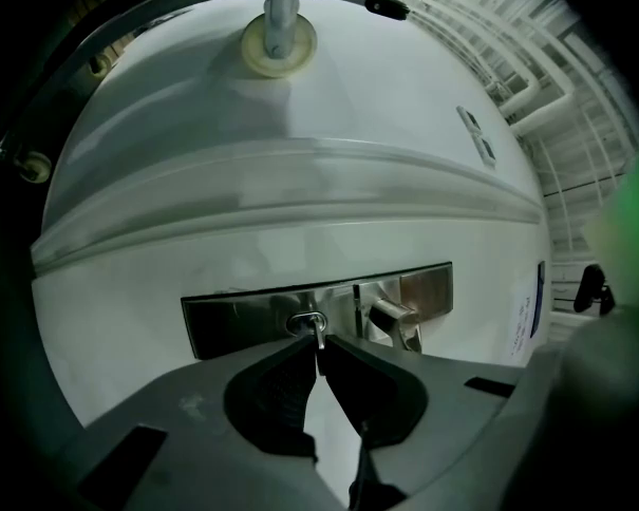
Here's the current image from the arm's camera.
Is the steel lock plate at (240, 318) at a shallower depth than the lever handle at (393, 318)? No
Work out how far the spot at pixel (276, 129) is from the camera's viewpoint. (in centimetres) 17.4 centimetres
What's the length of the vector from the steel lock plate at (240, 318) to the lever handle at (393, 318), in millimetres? 130 millimetres
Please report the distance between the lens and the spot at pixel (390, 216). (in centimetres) 17.4 centimetres
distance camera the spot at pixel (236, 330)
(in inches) 5.1 inches
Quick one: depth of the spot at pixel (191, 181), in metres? 0.142 metres
